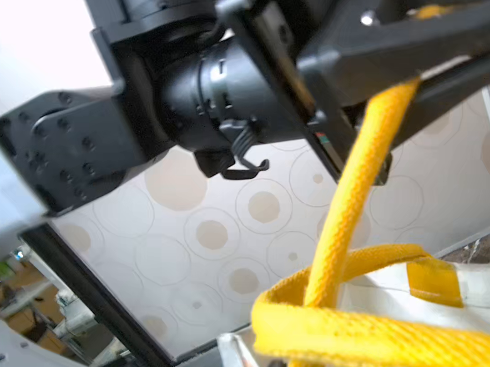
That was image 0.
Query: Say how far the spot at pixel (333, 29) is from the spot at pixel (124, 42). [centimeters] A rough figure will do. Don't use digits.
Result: Twelve centimetres.
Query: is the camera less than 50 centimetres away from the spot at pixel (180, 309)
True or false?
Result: False.
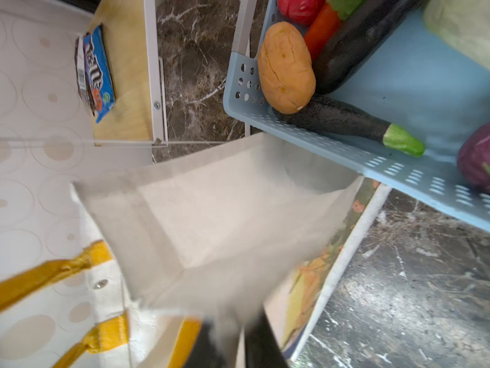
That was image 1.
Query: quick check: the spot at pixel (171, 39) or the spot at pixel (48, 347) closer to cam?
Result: The spot at pixel (171, 39).
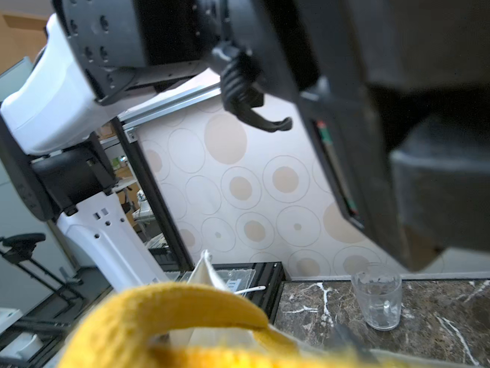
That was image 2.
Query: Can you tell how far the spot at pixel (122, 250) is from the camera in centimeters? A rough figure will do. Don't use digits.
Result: Thirty-one centimetres.
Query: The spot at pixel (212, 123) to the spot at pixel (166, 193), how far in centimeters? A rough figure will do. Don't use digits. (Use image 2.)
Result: Twenty-four centimetres.
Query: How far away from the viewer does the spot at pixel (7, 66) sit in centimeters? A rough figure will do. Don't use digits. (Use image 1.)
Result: Forty-one centimetres.
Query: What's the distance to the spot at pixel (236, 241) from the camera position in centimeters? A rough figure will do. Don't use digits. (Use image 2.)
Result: Sixty-six centimetres.
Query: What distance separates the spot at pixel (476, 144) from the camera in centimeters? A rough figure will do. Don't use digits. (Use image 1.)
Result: Fifteen centimetres.
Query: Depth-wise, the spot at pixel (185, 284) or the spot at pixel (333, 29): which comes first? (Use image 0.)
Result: The spot at pixel (333, 29).
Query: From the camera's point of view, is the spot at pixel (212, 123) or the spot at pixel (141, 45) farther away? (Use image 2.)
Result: The spot at pixel (212, 123).
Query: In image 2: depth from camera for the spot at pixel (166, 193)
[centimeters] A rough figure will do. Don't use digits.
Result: Sixty-eight centimetres.
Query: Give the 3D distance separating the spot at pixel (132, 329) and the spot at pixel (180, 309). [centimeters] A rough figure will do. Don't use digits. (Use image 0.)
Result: Ten centimetres.
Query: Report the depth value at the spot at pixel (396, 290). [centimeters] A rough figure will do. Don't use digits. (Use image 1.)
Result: Twenty-four centimetres.
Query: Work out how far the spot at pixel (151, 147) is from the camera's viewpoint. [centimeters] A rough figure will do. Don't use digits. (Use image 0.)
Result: Eighteen centimetres.
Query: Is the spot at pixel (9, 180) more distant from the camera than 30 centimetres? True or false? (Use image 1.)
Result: True.
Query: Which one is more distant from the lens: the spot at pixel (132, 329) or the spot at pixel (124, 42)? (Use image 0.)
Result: The spot at pixel (132, 329).
